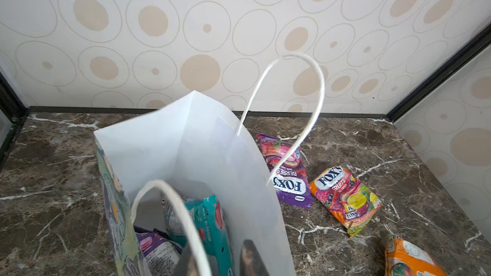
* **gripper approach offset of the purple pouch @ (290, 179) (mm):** 316
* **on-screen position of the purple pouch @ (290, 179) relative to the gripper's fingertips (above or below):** above
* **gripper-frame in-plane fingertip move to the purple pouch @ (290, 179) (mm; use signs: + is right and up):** (+163, -211)
